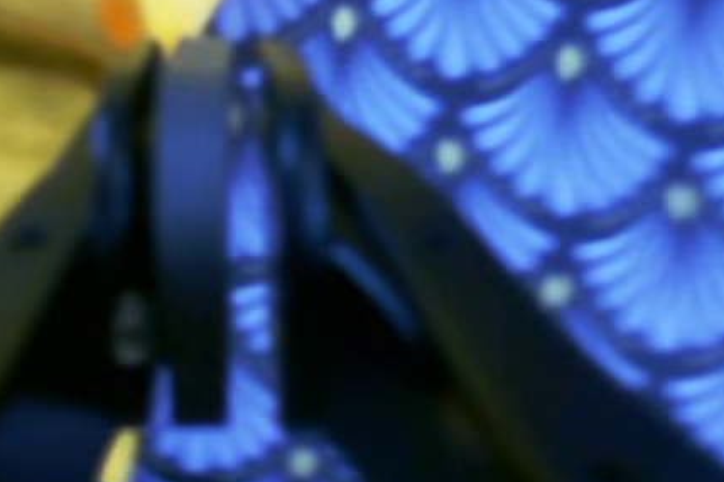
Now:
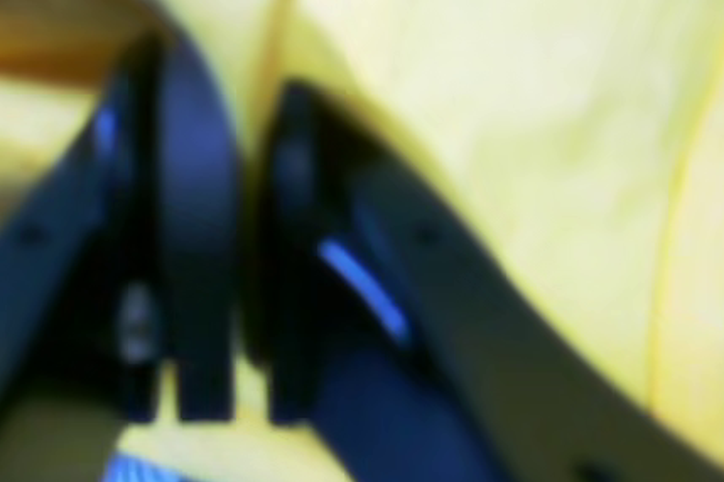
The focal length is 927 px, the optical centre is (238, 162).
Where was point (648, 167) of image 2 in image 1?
out of view
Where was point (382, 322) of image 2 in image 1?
on the gripper
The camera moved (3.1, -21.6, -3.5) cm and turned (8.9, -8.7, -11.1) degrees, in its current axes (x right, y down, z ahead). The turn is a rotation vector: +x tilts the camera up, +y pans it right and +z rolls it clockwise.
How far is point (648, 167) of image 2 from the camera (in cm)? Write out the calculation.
Same point in image 1: out of view, so can't triangulate
Estimated depth ≈ 19.0 cm
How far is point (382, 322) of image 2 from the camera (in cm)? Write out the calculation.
Same point in image 1: it moves with the camera, so can't triangulate
Estimated depth ≈ 8.1 cm
